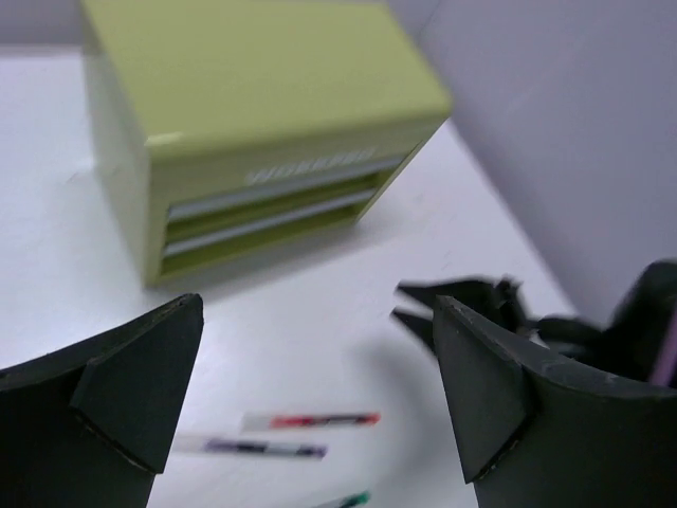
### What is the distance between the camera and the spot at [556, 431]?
I'd say 6.7 centimeters.

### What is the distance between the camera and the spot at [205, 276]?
I'd say 43.5 centimeters.

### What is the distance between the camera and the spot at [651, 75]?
I'd say 53.0 centimeters.

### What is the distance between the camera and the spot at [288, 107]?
I'd say 29.5 centimeters.

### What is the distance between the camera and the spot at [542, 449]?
I'd say 7.1 centimeters.

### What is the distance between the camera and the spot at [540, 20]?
I'd say 61.9 centimeters.

